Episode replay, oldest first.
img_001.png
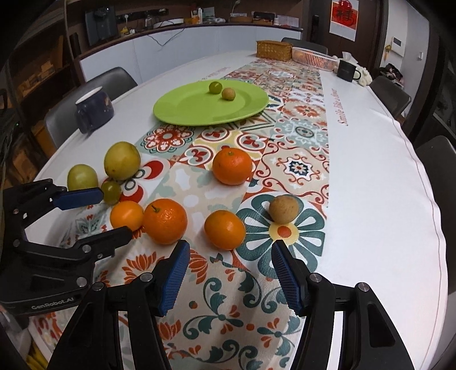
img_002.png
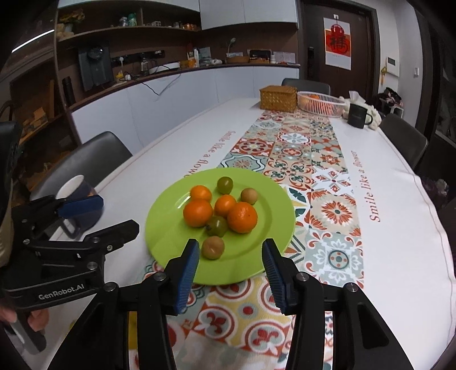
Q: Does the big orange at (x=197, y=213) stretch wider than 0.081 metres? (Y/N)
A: N
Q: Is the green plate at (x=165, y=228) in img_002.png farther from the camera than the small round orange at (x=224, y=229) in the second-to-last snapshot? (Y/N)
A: Y
